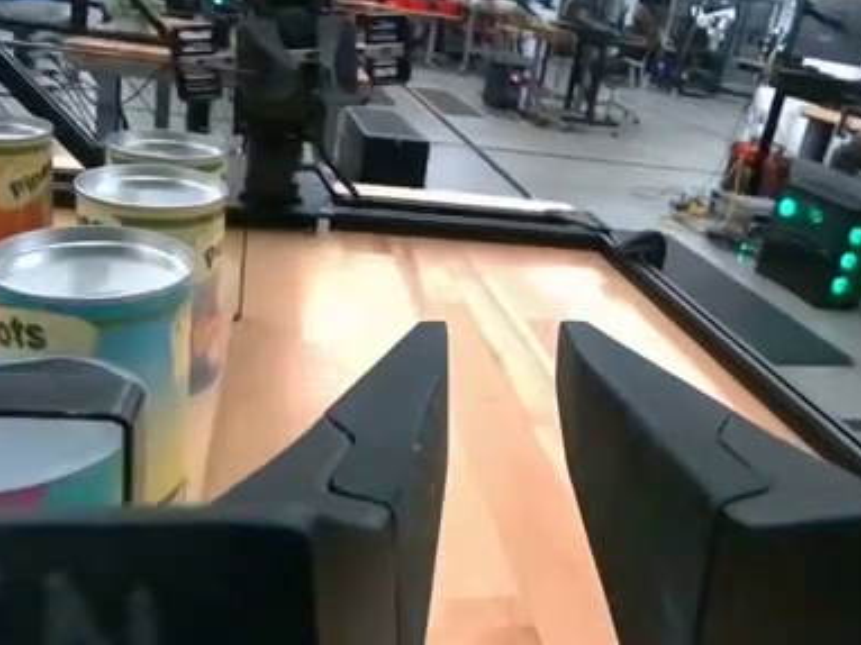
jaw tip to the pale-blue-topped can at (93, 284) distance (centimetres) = 18.9
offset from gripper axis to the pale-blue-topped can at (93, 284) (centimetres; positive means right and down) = -13.1, 4.5
